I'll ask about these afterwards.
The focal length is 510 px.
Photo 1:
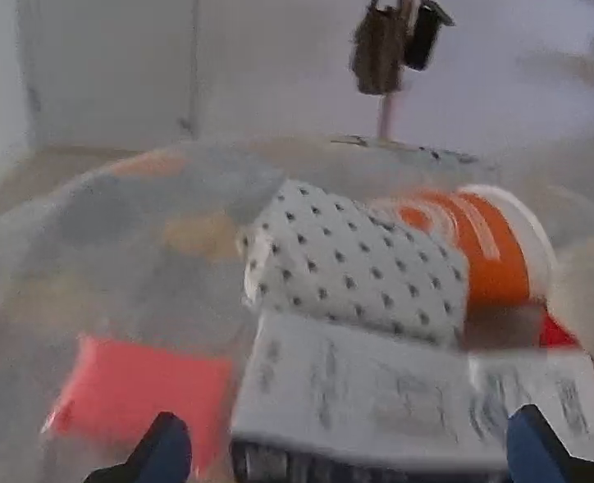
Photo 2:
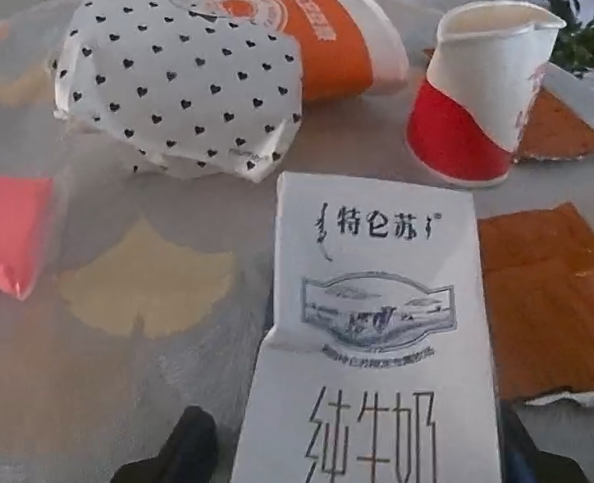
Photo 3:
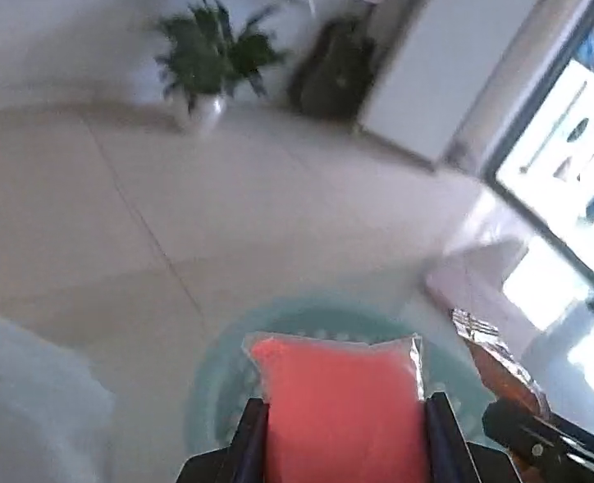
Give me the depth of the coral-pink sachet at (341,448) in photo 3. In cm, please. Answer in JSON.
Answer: {"answer_cm": 10.8}
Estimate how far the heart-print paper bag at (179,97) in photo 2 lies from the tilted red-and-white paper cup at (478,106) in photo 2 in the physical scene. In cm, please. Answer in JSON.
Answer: {"answer_cm": 10.1}
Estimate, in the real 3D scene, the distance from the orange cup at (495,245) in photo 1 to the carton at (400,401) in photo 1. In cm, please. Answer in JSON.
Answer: {"answer_cm": 12.0}
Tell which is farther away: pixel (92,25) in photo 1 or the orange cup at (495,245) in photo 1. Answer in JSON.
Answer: {"answer": "pixel (92,25) in photo 1"}
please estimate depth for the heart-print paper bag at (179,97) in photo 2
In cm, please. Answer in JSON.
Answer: {"answer_cm": 15.4}
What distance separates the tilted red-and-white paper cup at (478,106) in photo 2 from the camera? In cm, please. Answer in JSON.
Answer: {"answer_cm": 16.5}
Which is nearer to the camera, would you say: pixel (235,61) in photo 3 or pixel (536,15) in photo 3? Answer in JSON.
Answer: {"answer": "pixel (235,61) in photo 3"}
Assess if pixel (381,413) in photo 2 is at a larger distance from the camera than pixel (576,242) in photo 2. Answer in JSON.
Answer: {"answer": false}
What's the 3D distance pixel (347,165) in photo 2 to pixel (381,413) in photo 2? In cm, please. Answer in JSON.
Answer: {"answer_cm": 11.2}
